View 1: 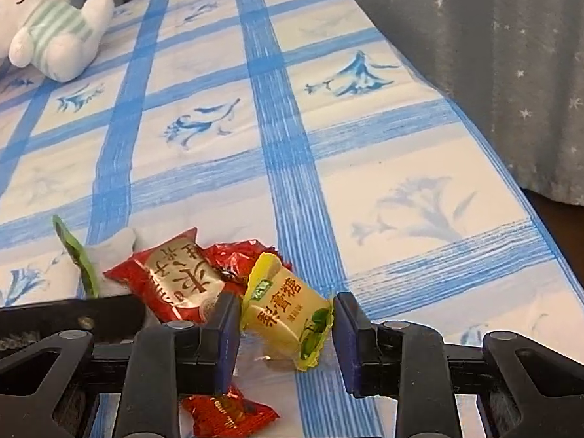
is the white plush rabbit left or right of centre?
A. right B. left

B.

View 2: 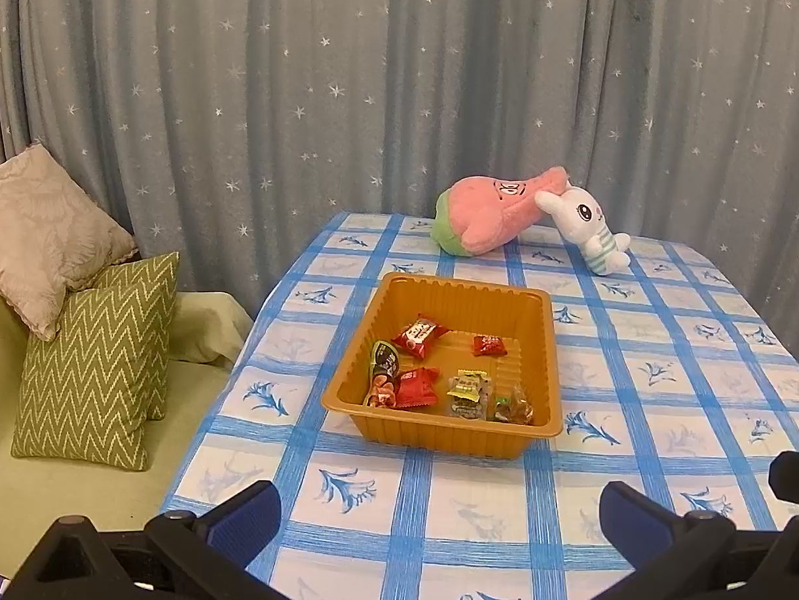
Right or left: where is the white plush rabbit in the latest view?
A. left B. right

B.

